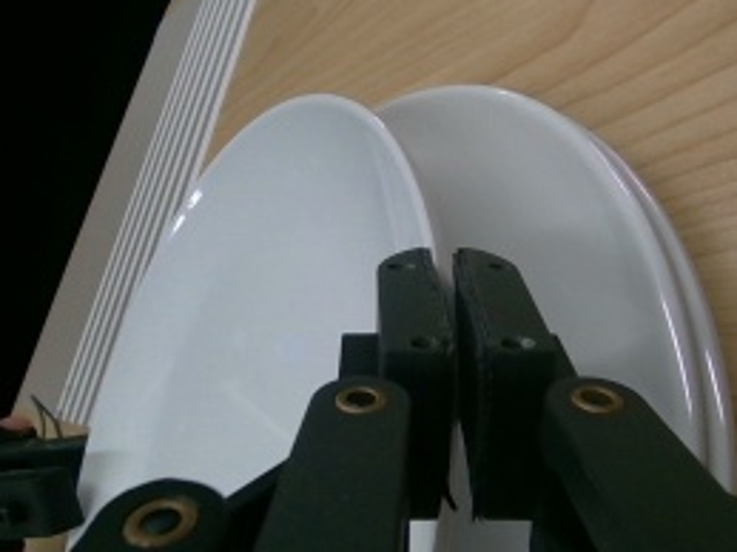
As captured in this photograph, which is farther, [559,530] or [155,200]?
[155,200]

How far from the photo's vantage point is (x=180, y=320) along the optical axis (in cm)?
24.2

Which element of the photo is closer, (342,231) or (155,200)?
(342,231)

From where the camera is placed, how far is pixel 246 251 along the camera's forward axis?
225 mm

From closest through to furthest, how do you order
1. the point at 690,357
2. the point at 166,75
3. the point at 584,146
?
the point at 690,357, the point at 584,146, the point at 166,75

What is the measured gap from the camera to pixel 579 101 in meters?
0.162

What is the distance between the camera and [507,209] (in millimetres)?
163

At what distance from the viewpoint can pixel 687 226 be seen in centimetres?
12.3

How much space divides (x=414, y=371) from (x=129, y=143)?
0.601 meters

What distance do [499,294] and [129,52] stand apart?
56.57 inches

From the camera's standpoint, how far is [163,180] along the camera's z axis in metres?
0.461

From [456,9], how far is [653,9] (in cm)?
8.8

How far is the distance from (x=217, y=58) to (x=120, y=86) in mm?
982

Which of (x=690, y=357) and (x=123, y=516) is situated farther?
(x=690, y=357)

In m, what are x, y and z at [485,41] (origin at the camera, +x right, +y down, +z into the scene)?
(0.039, -0.079, 0.204)

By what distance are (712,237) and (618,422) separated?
7.4 centimetres

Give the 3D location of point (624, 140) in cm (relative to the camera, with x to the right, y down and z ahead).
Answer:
(6.1, -3.2, 14.4)

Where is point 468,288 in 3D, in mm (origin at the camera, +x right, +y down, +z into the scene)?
(15, 2, 92)

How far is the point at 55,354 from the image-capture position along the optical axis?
53.7cm

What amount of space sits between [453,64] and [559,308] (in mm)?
121

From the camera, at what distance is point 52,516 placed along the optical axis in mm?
225

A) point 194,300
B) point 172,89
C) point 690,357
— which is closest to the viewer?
point 690,357

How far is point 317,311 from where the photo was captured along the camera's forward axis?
19.5 cm
